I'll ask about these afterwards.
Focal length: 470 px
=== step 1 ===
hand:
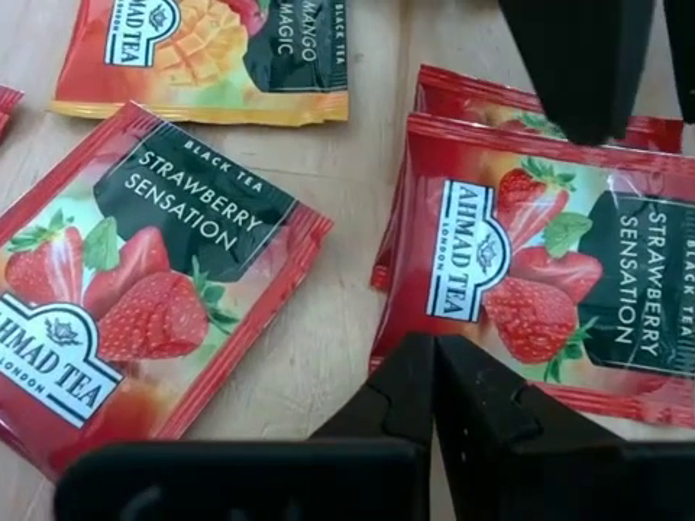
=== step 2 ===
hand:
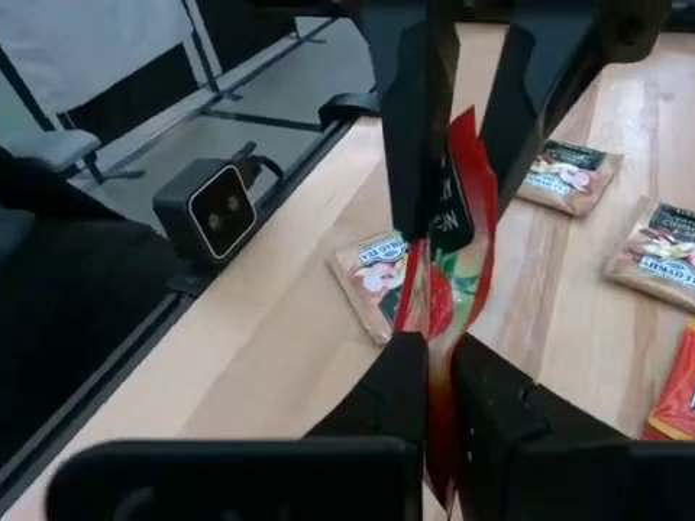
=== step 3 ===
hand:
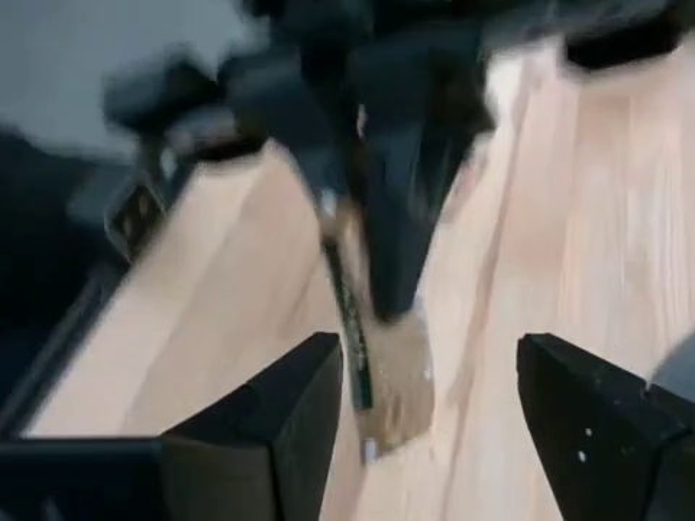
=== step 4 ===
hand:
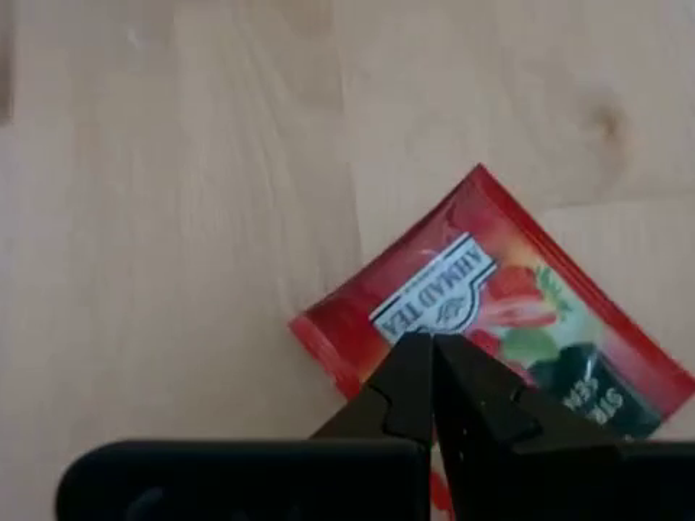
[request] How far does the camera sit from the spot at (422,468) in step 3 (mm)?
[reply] It's roughly 253 millimetres from the lens.
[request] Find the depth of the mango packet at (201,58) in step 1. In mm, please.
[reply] Somewhere near 127 millimetres.
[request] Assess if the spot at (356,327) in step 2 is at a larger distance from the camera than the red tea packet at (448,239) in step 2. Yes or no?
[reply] yes
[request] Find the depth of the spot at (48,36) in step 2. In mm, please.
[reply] About 1796 millimetres from the camera.
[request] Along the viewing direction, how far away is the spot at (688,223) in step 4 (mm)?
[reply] 115 millimetres from the camera.
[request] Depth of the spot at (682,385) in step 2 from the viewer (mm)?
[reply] Looks like 187 millimetres.
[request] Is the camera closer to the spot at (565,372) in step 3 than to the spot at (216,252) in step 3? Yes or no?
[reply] yes
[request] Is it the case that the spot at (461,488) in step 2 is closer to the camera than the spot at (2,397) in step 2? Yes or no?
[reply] yes
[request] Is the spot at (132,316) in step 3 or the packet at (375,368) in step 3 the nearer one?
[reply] Should be the packet at (375,368) in step 3.
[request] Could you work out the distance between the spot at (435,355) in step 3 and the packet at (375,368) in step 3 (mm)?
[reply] They're about 170 millimetres apart.
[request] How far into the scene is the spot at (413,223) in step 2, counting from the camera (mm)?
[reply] The spot at (413,223) in step 2 sits about 110 millimetres away.
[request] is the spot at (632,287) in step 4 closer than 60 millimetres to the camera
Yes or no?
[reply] no
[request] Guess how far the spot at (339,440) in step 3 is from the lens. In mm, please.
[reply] Close to 260 millimetres.
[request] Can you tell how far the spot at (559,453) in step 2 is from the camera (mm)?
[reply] Its depth is about 47 millimetres.
